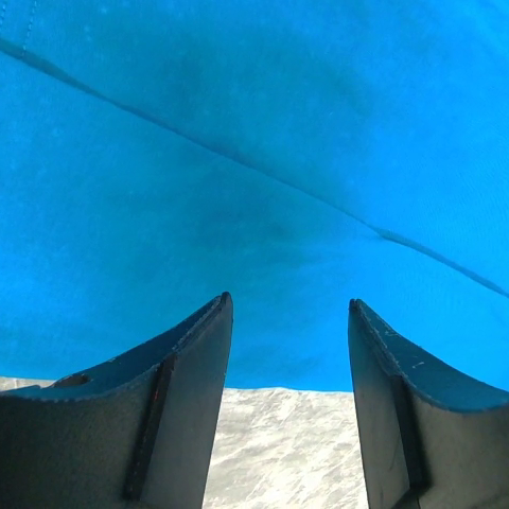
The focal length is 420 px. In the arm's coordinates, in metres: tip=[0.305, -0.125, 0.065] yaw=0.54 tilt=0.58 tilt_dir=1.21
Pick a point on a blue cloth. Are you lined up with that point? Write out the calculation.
Blue cloth: at (433, 161)
Where the gripper would land: (240, 241)
Offset right in the image ≈ 0.106 m
Offset up in the image ≈ 0.024 m
Image right, in the arm's axes = (cos(yaw), sin(yaw)) = (cos(0.54), sin(0.54)) = (0.858, 0.514)
Image up, in the arm's axes = (-sin(yaw), cos(yaw)) = (-0.514, 0.858)
Move = offset right × image right + offset up × image up = 0.106 × (0.858, 0.514) + 0.024 × (-0.514, 0.858) = (0.079, 0.075) m
Target = tip + move = (0.305, -0.125) + (0.079, 0.075) = (0.384, -0.050) m
Length of the move = √(0.079² + 0.075²) = 0.109 m
Lined up (within 0.02 m)? 0.109 ≥ 0.02, so no
